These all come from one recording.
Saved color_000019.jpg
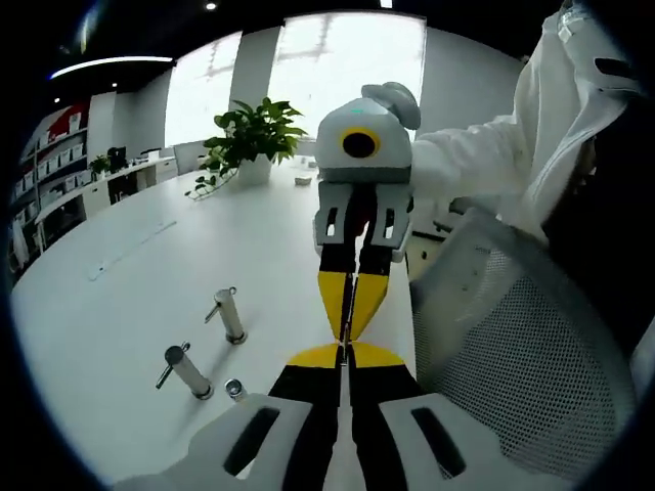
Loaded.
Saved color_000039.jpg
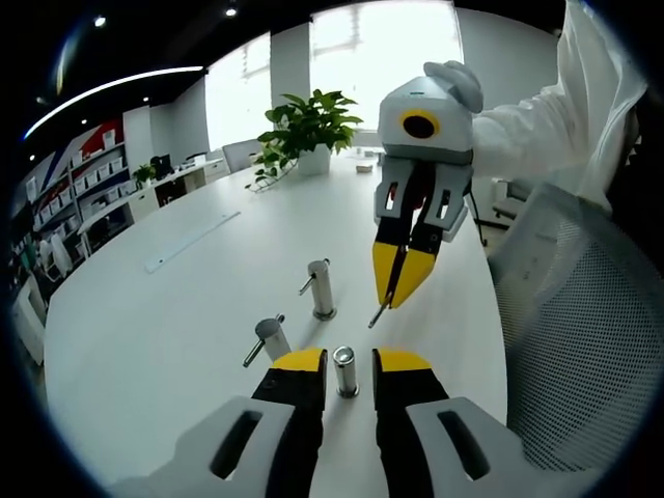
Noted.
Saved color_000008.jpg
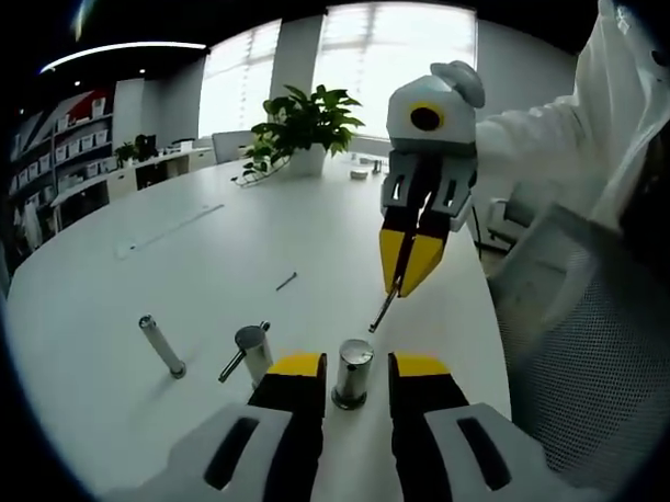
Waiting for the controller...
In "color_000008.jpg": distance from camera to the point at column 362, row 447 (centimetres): 11.7
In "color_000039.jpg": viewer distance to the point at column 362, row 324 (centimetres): 22.5
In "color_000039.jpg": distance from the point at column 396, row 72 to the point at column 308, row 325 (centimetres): 259.0
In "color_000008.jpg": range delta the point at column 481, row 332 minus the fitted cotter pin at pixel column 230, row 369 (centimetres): 10.2
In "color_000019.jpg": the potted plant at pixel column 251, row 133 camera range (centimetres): 66.4
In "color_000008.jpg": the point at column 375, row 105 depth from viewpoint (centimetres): 209.5
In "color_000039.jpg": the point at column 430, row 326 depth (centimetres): 21.5
